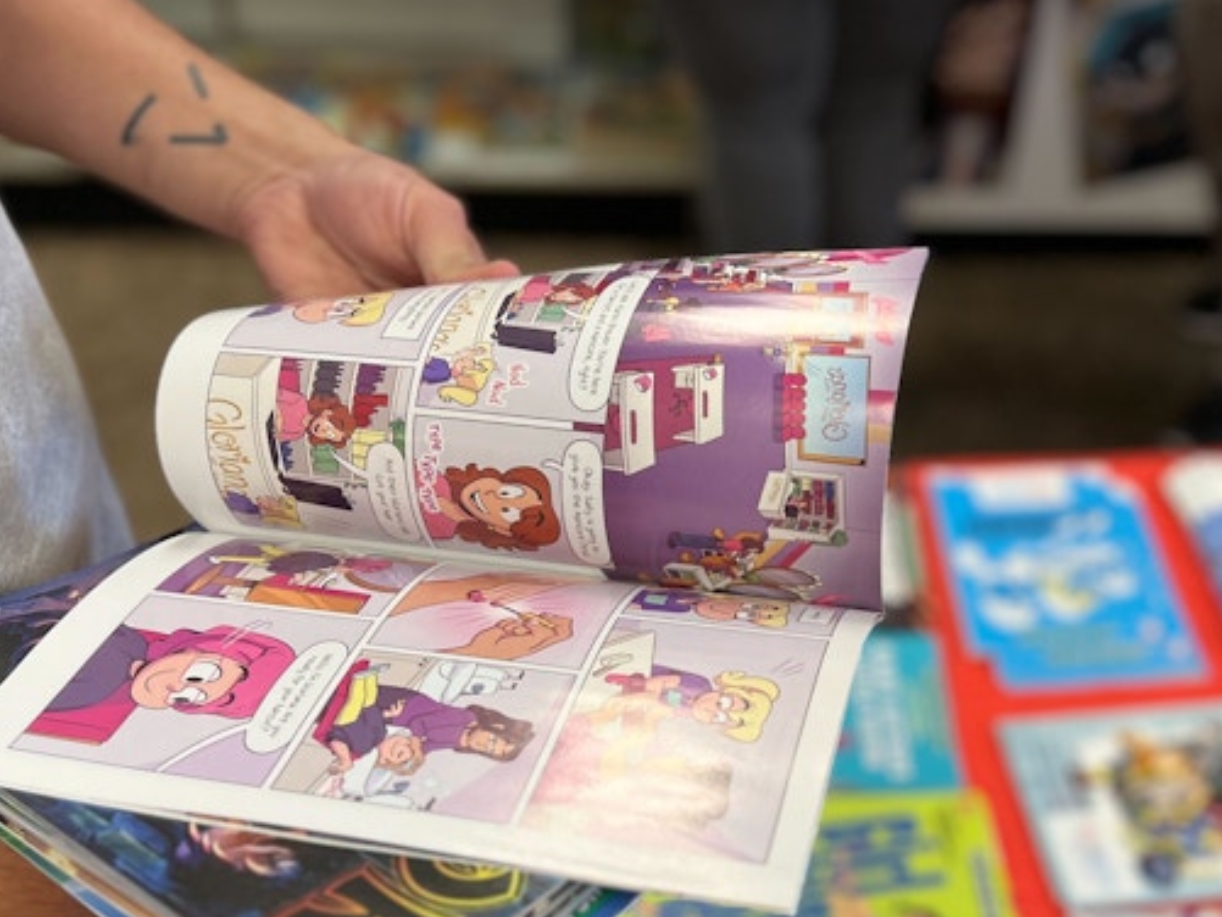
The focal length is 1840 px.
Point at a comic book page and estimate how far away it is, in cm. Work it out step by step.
Position in the image: (437, 710)
Endpoints: (6, 681), (832, 740)
Size in the image = √((832 - 6)² + (740 - 681)²) = 828 px
Real size ≈ 27.3 cm
Depth = focal length · real size / size in the image = 1840 · 27.3 / 828 = 60.7 cm
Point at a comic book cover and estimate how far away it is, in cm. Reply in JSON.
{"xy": [245, 886], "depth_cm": 56.5}
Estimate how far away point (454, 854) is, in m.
0.570
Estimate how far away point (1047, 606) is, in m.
1.089
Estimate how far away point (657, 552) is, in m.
0.647
